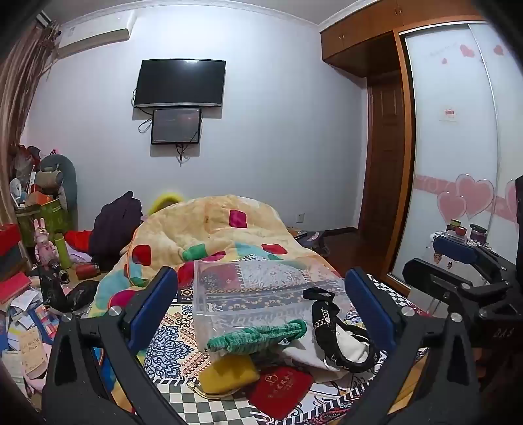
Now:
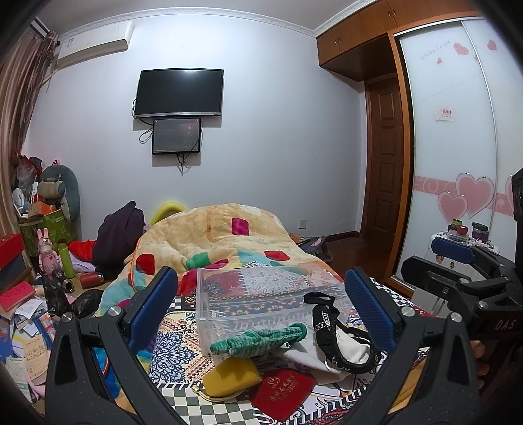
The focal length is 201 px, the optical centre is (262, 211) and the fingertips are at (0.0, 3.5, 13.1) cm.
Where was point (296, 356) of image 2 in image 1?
[294, 353]
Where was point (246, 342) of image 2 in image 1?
[245, 340]
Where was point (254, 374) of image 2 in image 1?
[252, 371]
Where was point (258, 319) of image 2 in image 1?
[255, 314]
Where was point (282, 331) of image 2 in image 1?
[282, 328]
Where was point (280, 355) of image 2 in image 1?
[279, 351]
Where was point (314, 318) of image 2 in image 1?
[314, 314]
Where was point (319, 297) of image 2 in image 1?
[319, 294]
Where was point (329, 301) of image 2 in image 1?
[329, 298]
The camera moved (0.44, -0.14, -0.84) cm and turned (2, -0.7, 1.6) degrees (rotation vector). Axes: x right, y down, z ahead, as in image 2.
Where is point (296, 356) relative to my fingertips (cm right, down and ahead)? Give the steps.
In image 1: (294, 353)
Lens distortion: too large to triangulate
Depth ≈ 19.2 cm
Right of the camera ≈ 4.1 cm
Down from the camera ≈ 17.3 cm
Offset = (right, down, depth) - fingertips = (4.1, 17.3, 19.2) - (0.0, 3.5, 13.1) = (4.1, 13.8, 6.1) cm
Would the fingertips close on that exact spot? no
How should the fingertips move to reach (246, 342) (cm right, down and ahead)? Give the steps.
In image 1: (245, 340)
Lens distortion: too large to triangulate
Depth ≈ 16.2 cm
Right of the camera ≈ -1.5 cm
Down from the camera ≈ 12.5 cm
Offset = (right, down, depth) - fingertips = (-1.5, 12.5, 16.2) - (0.0, 3.5, 13.1) = (-1.5, 9.0, 3.1) cm
Would the fingertips close on that exact spot? no
